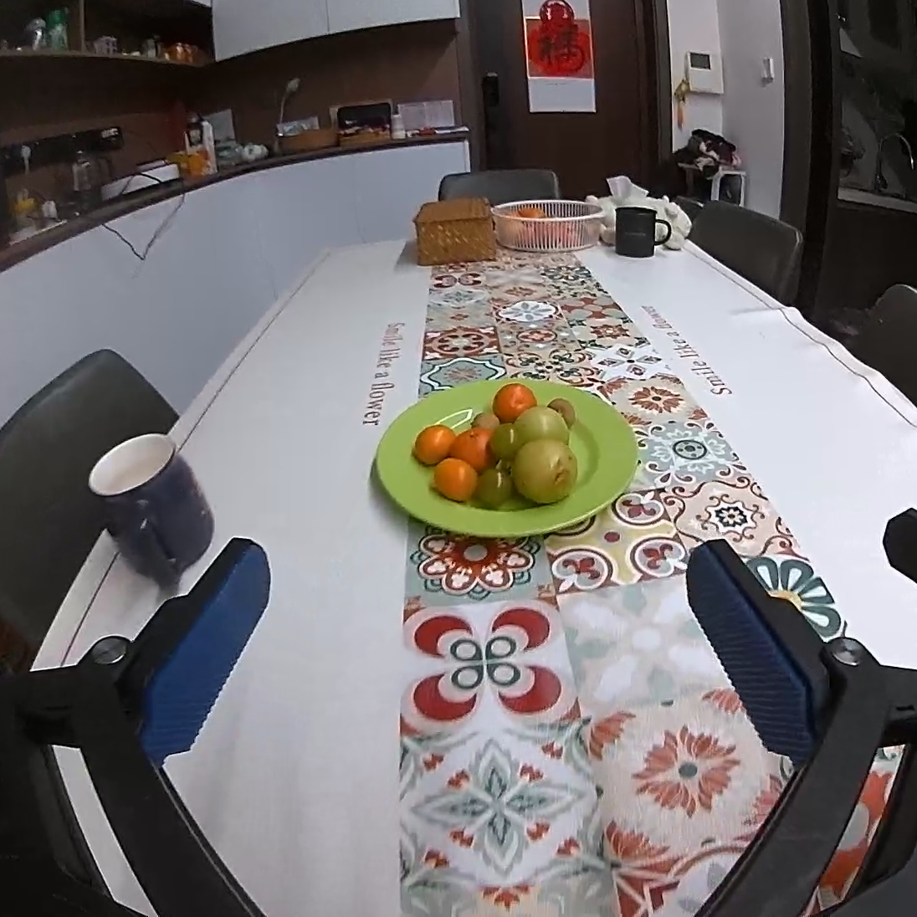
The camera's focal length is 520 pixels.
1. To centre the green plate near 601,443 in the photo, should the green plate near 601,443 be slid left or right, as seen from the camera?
Left
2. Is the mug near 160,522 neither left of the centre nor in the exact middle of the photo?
No
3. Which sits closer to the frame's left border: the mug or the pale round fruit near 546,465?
The mug
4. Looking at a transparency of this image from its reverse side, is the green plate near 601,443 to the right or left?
Left
